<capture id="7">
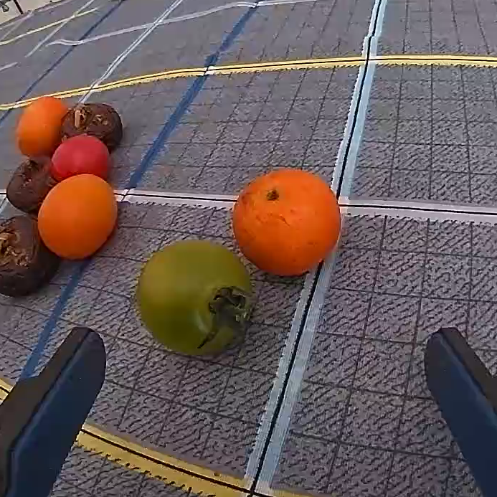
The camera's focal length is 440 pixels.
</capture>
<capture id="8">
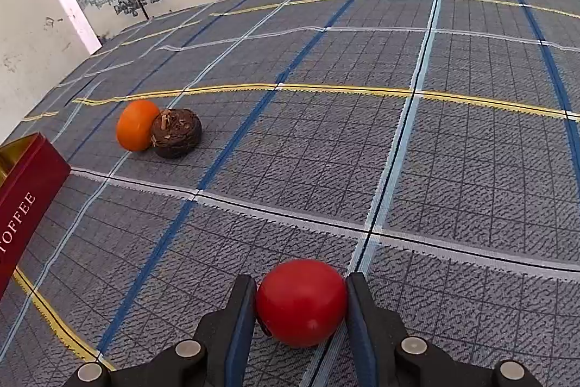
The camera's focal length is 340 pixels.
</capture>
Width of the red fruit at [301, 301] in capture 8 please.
approx. 3.1 centimeters
